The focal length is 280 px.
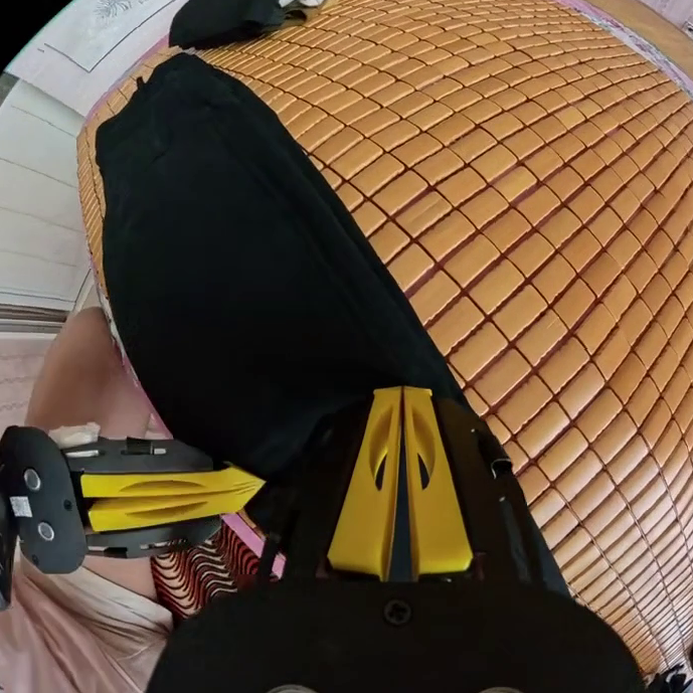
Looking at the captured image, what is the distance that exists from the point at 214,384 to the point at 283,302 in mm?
77

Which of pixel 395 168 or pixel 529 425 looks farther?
pixel 395 168

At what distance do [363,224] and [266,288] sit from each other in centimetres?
7.8

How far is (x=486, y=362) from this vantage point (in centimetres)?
16.2

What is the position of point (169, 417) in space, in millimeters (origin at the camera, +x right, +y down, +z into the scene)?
(-146, 51, 204)

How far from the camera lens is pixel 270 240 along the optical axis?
194mm

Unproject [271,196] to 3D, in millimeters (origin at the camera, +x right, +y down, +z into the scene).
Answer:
(-59, -111, 197)

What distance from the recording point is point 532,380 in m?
0.15

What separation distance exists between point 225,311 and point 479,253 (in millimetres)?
177

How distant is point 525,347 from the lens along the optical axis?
0.515ft

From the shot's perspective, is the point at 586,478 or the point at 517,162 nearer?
the point at 586,478

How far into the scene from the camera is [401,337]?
0.17 metres

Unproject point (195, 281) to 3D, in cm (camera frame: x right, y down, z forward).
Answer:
(-11.6, -5.2, 20.4)

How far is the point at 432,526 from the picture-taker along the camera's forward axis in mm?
58

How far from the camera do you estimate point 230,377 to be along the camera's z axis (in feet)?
0.63

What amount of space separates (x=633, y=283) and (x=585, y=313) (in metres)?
0.06

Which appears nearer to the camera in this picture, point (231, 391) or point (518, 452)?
point (518, 452)

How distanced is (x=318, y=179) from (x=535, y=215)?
15.7cm

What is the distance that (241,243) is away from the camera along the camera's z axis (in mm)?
198

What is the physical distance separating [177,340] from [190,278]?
0.157 ft

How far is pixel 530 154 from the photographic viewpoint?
0.17 m
